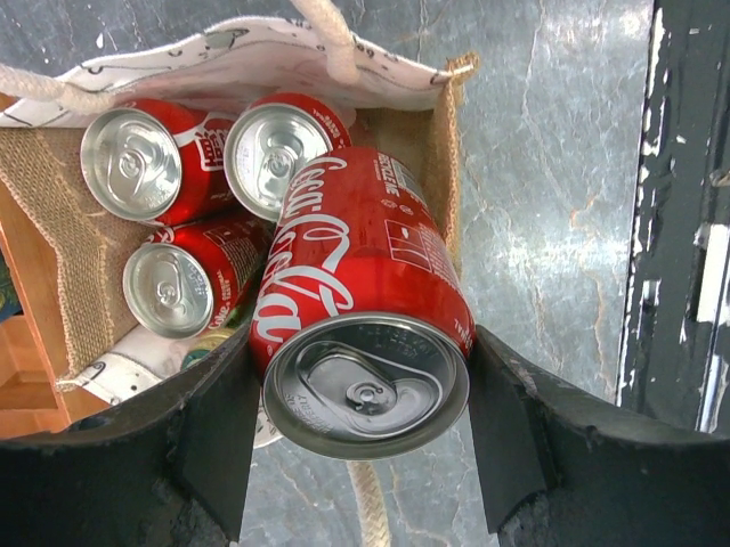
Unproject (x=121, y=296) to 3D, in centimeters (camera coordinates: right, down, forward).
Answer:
(-13.6, 1.3, 24.0)

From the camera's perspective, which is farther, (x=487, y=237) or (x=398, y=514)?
(x=398, y=514)

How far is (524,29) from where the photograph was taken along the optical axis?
27.5 cm

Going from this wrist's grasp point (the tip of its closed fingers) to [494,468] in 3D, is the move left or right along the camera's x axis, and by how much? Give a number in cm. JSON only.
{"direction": "right", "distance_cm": 3.2}

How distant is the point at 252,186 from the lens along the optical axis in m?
0.21

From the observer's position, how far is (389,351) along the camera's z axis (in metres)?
0.11

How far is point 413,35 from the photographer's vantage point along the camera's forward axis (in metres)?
0.28

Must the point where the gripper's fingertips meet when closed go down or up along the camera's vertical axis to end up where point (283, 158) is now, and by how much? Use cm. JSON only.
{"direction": "up", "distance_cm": 7.1}

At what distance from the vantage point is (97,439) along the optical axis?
0.198 ft

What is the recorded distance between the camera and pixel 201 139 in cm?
22.1

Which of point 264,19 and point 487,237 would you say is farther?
point 487,237

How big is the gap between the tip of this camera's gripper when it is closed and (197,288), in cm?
11.9

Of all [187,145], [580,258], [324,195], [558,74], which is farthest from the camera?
[580,258]

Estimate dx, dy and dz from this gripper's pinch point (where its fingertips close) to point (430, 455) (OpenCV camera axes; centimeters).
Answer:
(5.3, 13.9, 23.5)

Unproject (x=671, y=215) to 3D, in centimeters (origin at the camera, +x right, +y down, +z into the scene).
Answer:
(20.2, -3.8, 29.7)

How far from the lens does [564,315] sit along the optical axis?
12.97 inches

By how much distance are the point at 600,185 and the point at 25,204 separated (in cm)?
32.2

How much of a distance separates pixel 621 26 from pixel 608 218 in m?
0.12

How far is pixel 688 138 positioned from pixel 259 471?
17.03 inches

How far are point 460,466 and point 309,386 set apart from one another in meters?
0.32

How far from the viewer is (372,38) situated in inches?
11.35

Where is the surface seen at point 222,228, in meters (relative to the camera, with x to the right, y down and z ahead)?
(-0.081, -0.024, 0.243)

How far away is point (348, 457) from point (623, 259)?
26.6cm

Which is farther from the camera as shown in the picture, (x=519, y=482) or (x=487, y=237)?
(x=487, y=237)

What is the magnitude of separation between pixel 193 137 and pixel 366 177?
4.38 inches

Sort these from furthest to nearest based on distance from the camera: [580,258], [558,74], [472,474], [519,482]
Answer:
[472,474]
[580,258]
[558,74]
[519,482]

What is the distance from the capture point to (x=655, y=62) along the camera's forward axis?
0.27 metres
